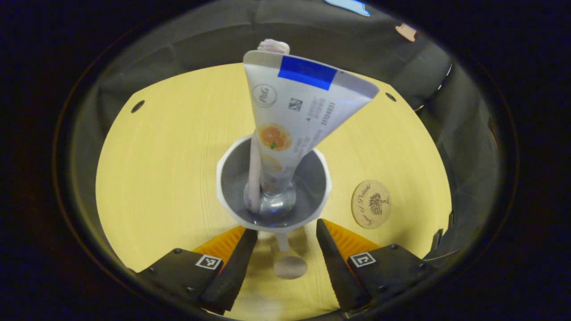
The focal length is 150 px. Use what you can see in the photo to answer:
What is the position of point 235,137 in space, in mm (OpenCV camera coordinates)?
(-78, -46, 211)

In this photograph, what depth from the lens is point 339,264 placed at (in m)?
0.07

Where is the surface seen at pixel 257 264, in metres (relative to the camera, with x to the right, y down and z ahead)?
(-0.037, 0.154, 0.145)

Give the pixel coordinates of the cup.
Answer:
(232, 203)

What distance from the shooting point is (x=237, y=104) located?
23.8cm

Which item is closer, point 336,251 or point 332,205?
point 336,251

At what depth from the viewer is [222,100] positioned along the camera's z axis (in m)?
0.24

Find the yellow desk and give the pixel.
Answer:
(156, 178)

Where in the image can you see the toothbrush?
[254, 174]

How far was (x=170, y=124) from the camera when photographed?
20.3cm

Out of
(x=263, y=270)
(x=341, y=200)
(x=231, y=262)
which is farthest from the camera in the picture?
(x=341, y=200)

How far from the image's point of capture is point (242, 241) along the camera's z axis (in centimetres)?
10.2

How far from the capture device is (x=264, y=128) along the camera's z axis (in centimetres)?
7.1

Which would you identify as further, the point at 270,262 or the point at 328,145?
the point at 328,145

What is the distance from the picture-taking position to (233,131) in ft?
0.70

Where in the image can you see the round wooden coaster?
(371, 204)

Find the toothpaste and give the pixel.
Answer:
[296, 116]

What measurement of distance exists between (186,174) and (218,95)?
193 mm

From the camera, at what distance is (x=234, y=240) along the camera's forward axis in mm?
102

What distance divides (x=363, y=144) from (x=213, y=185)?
27.3 cm

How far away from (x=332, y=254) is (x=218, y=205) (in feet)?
0.50

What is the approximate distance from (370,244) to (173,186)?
0.26 m
